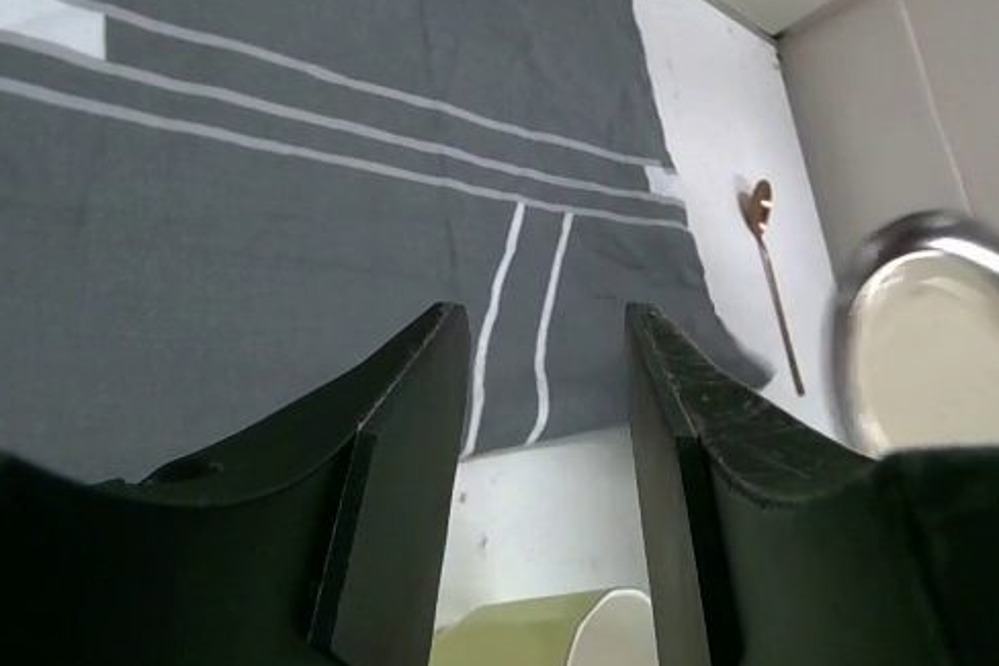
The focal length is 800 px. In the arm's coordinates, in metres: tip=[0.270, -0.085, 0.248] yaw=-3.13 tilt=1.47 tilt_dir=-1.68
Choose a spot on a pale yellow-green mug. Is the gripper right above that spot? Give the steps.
Pale yellow-green mug: at (555, 652)
Going straight down, the gripper lands at: (89, 499)
Error right in the image: about 0.150 m
Error up in the image: about -0.049 m
Image right, in the arm's axes = (cos(yaw), sin(yaw)) = (cos(-3.13), sin(-3.13)) = (-1.000, -0.012)
Image up, in the arm's axes = (-sin(yaw), cos(yaw)) = (0.012, -1.000)
Move = error right * image right + error up * image up = 0.150 * (-1.000, -0.012) + (-0.049) * (0.012, -1.000) = (-0.151, 0.047) m
New position = tip + move = (0.270, -0.085) + (-0.151, 0.047) = (0.119, -0.038) m
Length of the move = sqrt((-0.151)^2 + 0.047^2) = 0.158 m
Lined up (within 0.02 m)? 0.158 >= 0.02, so no
